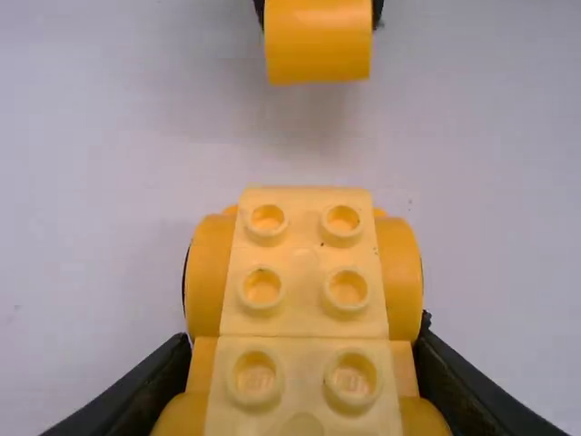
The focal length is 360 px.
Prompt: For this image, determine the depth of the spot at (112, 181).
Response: 5.2 inches

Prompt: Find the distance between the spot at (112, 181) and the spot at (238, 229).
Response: 3.2 inches

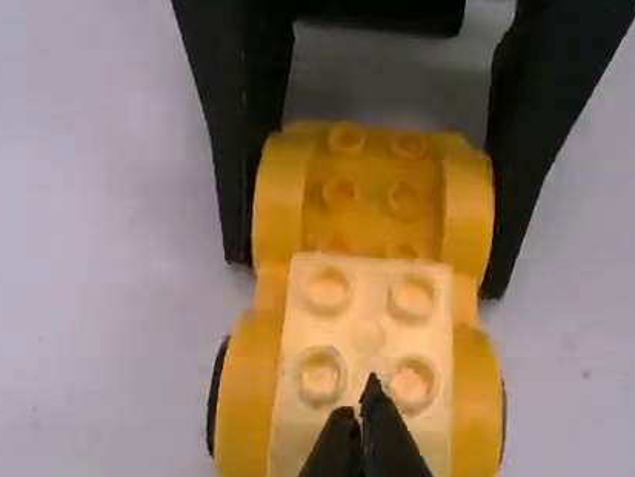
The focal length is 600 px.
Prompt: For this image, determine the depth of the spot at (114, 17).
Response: 7.9 inches

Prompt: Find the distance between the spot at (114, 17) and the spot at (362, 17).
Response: 3.4 inches

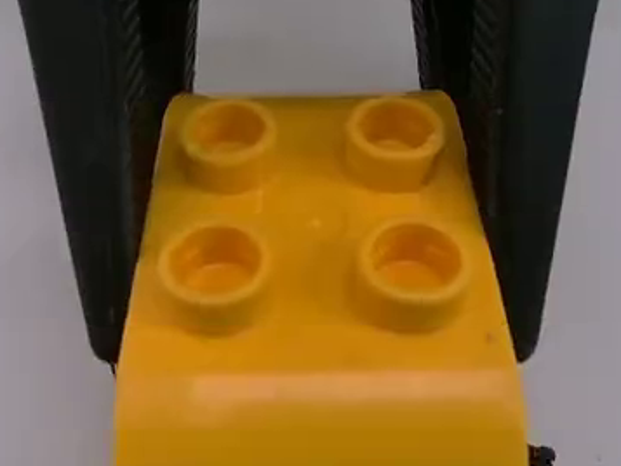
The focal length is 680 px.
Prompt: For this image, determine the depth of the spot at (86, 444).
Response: 4.4 inches

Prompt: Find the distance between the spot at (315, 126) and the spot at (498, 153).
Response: 0.9 inches

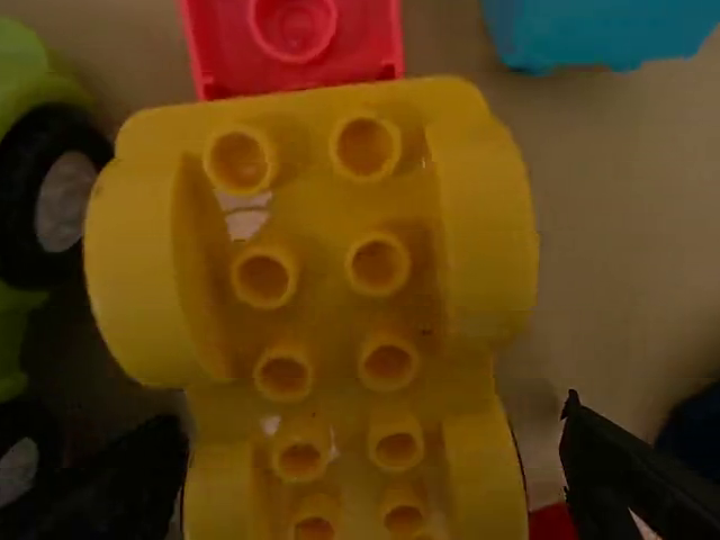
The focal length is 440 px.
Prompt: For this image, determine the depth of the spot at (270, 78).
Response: 2.7 inches

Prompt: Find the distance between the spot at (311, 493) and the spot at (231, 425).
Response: 0.7 inches

